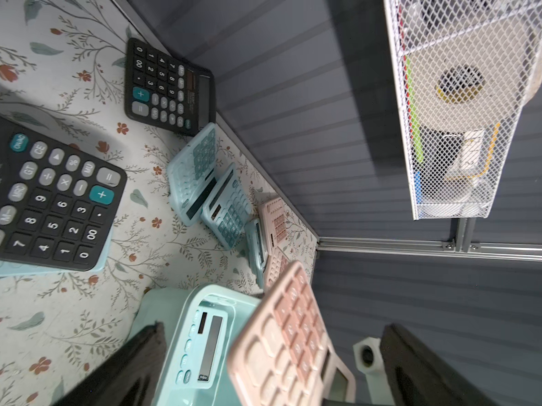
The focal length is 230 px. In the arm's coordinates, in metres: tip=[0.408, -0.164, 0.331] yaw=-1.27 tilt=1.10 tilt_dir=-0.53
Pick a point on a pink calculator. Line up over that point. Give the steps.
Pink calculator: at (287, 370)
Going straight down, the gripper lands at: (49, 279)
Error right in the picture ≈ 0.070 m
Error up in the picture ≈ -0.046 m
Picture right, in the arm's axes = (cos(yaw), sin(yaw)) = (cos(-1.27), sin(-1.27)) = (0.296, -0.955)
Picture up, in the arm's axes = (-sin(yaw), cos(yaw)) = (0.955, 0.296)
Move = error right × picture right + error up × picture up = 0.070 × (0.296, -0.955) + (-0.046) × (0.955, 0.296) = (-0.023, -0.080) m
Target = tip + move = (0.408, -0.164) + (-0.023, -0.080) = (0.385, -0.244) m
Distance to move = √((-0.023)² + (-0.080)²) = 0.083 m
Lined up to begin with (within 0.02 m)? 0.083 ≥ 0.02, so no
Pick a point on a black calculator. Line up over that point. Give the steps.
Black calculator: at (31, 196)
Going straight down, the gripper lands at: (49, 279)
Error right in the picture ≈ -0.035 m
Error up in the picture ≈ 0.081 m
Picture right, in the arm's axes = (cos(yaw), sin(yaw)) = (cos(-1.27), sin(-1.27)) = (0.296, -0.955)
Picture up, in the arm's axes = (-sin(yaw), cos(yaw)) = (0.955, 0.296)
Move = error right × picture right + error up × picture up = -0.035 × (0.296, -0.955) + 0.081 × (0.955, 0.296) = (0.067, 0.057) m
Target = tip + move = (0.408, -0.164) + (0.067, 0.057) = (0.475, -0.107) m
Distance to move = √(0.067² + 0.057²) = 0.088 m
Lined up to begin with (within 0.02 m)? 0.088 ≥ 0.02, so no
